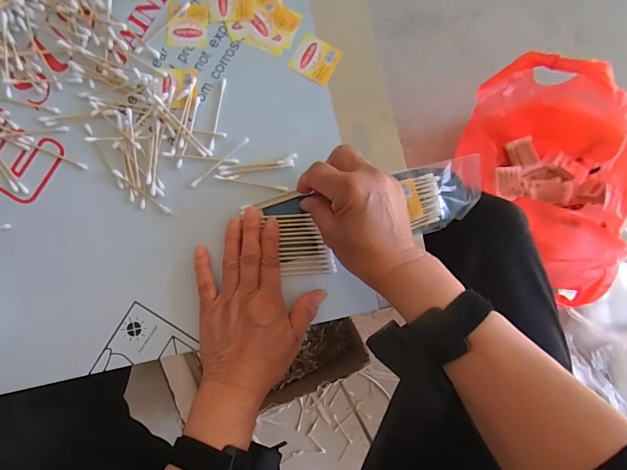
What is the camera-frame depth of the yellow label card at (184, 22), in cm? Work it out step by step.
Opposite edges: (188, 2), (187, 47)
Actual span parallel to the image plane ~ 4.5 cm
Span in pixels = sqrt((188 - 187)**2 + (47 - 2)**2) = 45 px
Focal length ~ 370 px
Distance = focal length * actual span / span in pixels = 370 * 4.5 / 45 = 37.0 cm
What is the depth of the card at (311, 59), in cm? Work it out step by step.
Opposite edges: (296, 48), (334, 70)
Actual span parallel to the image plane ~ 4.4 cm
Span in pixels = sqrt((334 - 296)**2 + (70 - 48)**2) = 44 px
Distance = focal length * actual span / span in pixels = 370 * 4.4 / 44 = 37.0 cm
